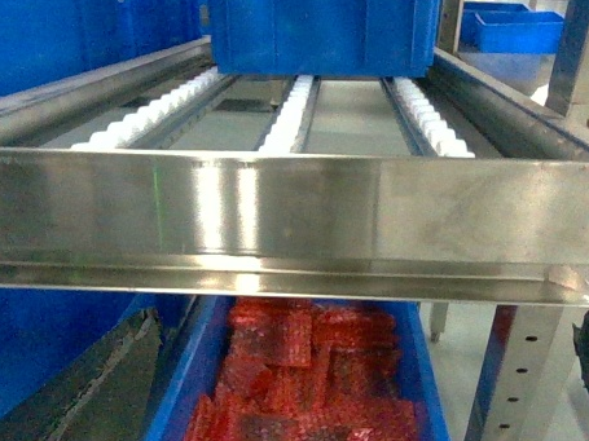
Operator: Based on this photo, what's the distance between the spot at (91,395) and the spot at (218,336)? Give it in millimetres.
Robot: About 830 mm apart.
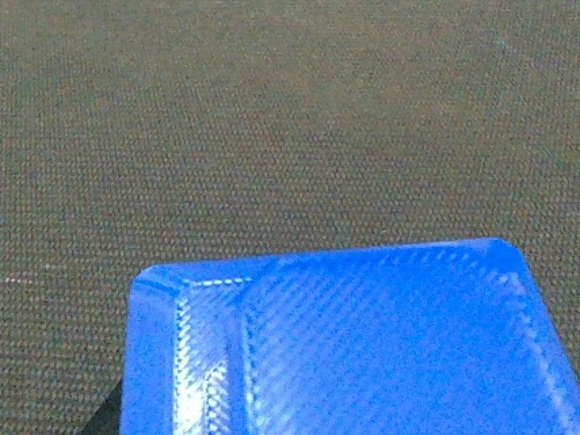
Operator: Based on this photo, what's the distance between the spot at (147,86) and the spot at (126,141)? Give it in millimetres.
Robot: About 28 mm apart.
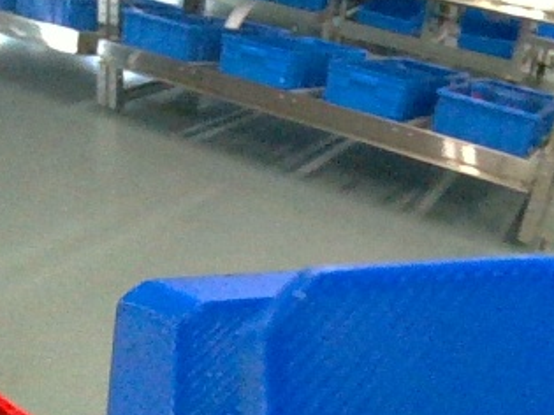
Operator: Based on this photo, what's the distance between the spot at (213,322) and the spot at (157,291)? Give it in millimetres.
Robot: About 10 mm apart.
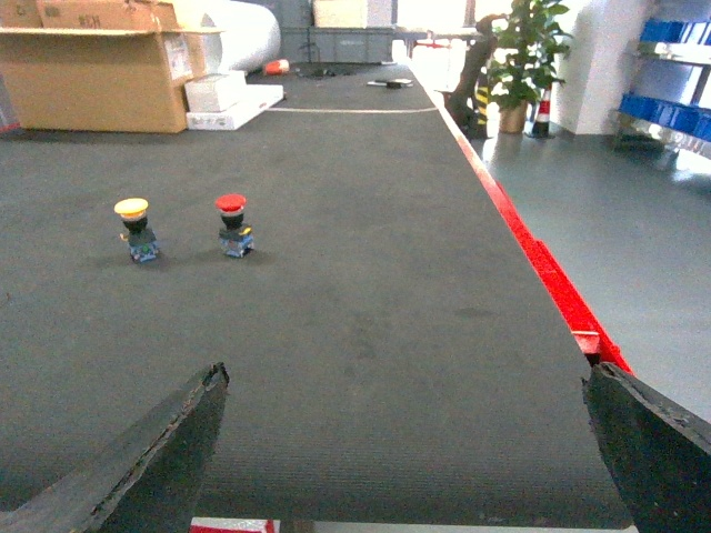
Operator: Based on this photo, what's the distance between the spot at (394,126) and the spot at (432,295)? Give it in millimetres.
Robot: About 911 mm apart.
